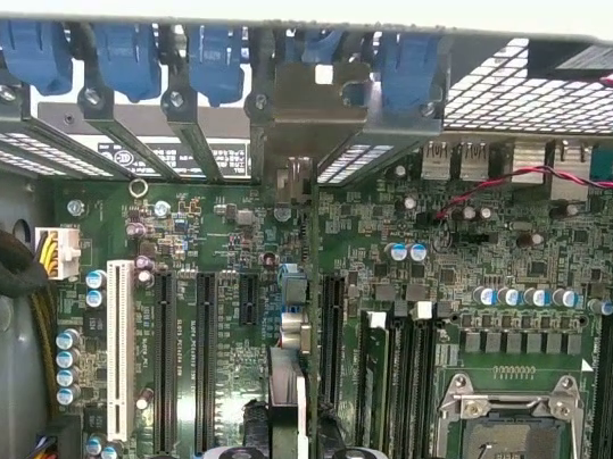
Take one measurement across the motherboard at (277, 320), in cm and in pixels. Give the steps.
Actual size ~ 27.4 cm
Endpoints: (59, 308), (602, 339)
Apparent size = sqrt((602 - 59)**2 + (339 - 308)**2) = 544 px
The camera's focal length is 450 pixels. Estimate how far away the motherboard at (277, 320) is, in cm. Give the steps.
Distance = focal length * actual size / apparent size = 450 * 27.4 / 544 = 22.7 cm
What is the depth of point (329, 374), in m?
0.22
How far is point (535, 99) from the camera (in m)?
0.14
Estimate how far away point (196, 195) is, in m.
0.22
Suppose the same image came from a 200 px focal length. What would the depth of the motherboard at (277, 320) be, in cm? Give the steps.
Distance = focal length * actual size / apparent size = 200 * 27.4 / 544 = 10.1 cm
